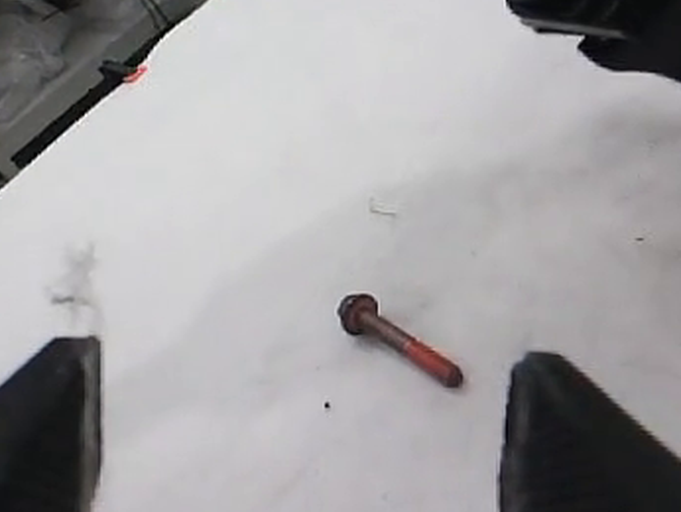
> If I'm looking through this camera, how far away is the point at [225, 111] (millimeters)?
Roughly 714 mm.
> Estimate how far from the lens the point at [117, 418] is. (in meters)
Looks like 0.517 m.
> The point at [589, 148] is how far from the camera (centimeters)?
Roughly 48.3 cm.
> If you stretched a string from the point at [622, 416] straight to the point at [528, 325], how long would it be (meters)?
0.324 m or so.
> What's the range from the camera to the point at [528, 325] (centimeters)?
I'd estimate 42.1 cm.
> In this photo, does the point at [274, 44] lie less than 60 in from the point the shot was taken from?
Yes
